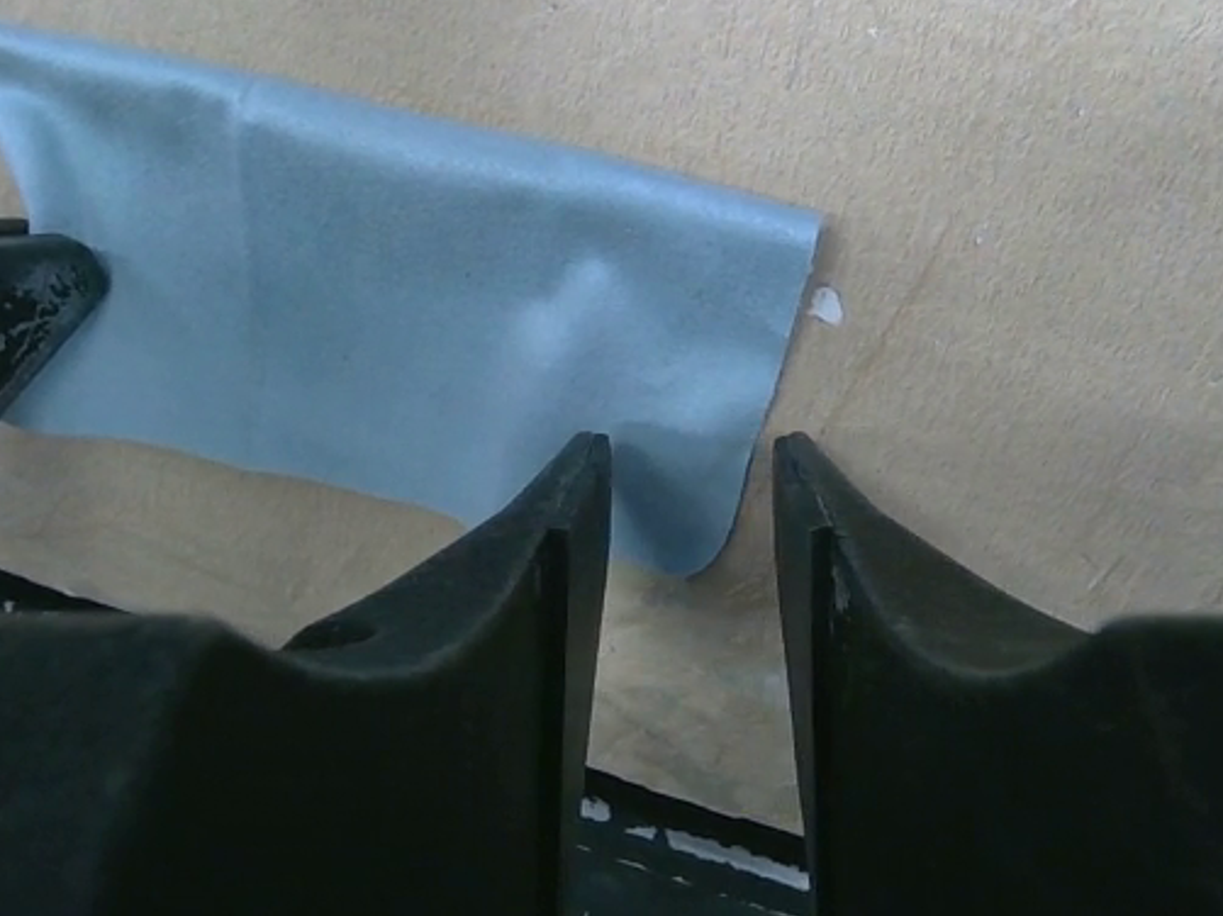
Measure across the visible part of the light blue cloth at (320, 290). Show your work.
True size ≈ 12.9 cm
Edges: (31, 226), (771, 392)
Apparent size = √((771 − 31)² + (392 − 226)²) = 758 px
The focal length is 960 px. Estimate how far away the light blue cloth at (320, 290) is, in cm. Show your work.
Depth = focal length × true size / apparent size = 960 × 12.9 / 758 = 16.3 cm
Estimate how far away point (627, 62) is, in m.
0.142
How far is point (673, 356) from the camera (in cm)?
15.2
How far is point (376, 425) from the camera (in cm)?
16.4
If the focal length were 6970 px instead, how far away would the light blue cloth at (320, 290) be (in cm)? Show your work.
Depth = focal length × true size / apparent size = 6970 × 12.9 / 758 = 118.6 cm
